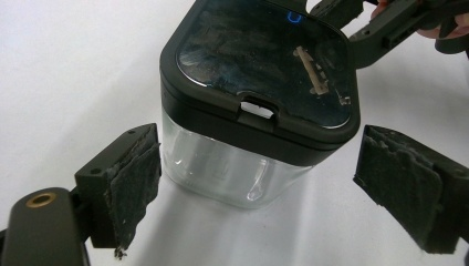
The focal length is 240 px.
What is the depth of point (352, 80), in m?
0.098
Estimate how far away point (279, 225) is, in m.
0.147
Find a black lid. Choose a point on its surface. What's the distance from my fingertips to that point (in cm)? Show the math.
Where the fingertips would meet: at (255, 149), depth ≈ 11.4 cm
Black lid: at (251, 52), depth ≈ 9.3 cm
Ahead = object depth - fingertip depth = 9.3 - 11.4 = -2.1 cm
Right of the fingertips ≈ -0.3 cm
Down from the fingertips ≈ -3.9 cm
Distance = √(ahead² + right² + down²) = √((-2.1)² + (-0.3)² + (-3.9)²) = 4.4 cm
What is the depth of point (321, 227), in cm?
15.2
